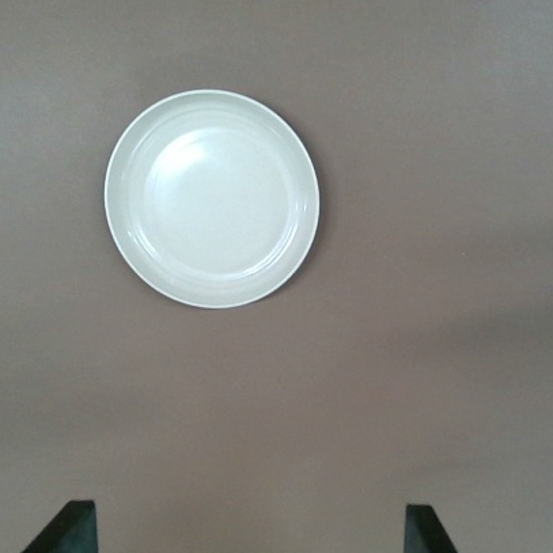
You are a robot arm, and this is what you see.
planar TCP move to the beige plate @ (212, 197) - Left 60 millimetres, up 140 millimetres
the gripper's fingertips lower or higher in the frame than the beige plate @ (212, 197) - Lower
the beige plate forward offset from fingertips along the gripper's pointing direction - 357 millimetres
